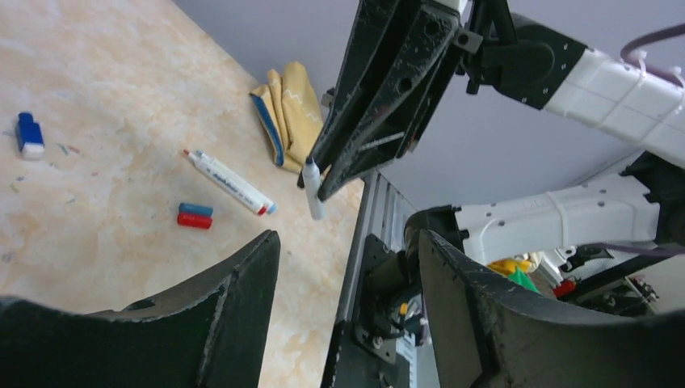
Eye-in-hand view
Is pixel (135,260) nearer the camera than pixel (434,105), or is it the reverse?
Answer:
Pixel (434,105)
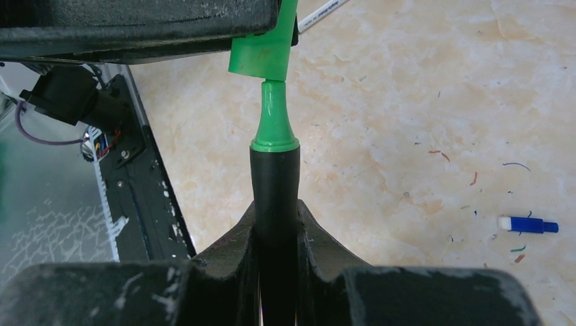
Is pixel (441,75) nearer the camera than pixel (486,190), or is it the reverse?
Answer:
Pixel (486,190)
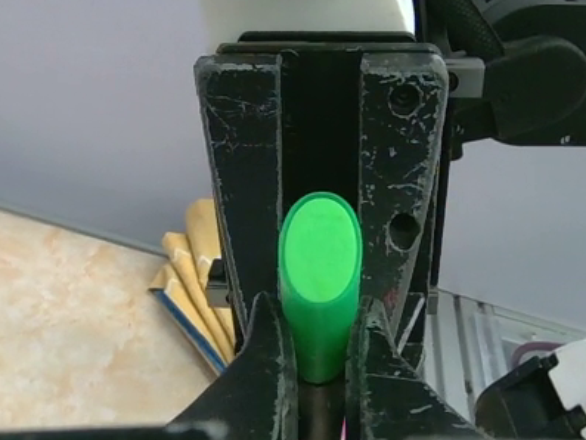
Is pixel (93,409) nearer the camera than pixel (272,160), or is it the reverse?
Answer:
Pixel (272,160)
